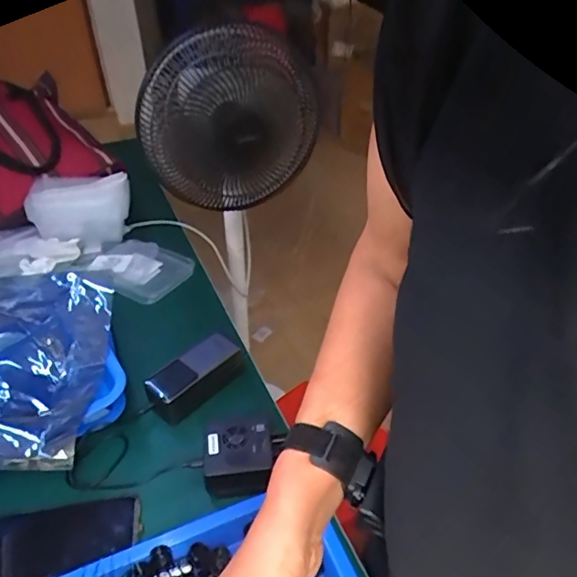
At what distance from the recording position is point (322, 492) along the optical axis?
0.376 m

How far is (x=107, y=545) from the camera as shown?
0.547 metres

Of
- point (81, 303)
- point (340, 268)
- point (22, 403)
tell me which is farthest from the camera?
point (340, 268)

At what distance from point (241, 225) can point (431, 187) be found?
0.843 meters

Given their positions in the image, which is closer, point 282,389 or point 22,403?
point 22,403

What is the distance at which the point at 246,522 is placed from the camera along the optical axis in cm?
53.6

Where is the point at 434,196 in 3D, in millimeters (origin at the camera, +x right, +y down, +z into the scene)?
(77, -48, 269)

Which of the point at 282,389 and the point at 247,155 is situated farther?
the point at 282,389

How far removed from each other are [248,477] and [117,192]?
0.562m

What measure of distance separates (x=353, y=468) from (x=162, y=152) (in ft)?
1.863

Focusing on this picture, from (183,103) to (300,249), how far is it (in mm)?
1203

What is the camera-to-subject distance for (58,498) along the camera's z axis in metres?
0.572

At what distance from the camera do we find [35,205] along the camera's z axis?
791 mm

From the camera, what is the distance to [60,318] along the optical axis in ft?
2.129

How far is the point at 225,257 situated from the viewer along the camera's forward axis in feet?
3.535

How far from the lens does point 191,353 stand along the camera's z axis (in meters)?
0.691

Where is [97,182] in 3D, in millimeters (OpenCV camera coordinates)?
(-319, -177, 852)

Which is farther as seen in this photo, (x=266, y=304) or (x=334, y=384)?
(x=266, y=304)

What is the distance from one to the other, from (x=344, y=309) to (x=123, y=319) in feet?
1.550

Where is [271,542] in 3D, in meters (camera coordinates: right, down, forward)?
(-0.012, 0.176, 0.354)

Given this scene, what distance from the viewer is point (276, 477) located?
37.8 cm

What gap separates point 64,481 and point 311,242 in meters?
1.645

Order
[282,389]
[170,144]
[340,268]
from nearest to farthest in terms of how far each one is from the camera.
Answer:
[170,144] < [282,389] < [340,268]
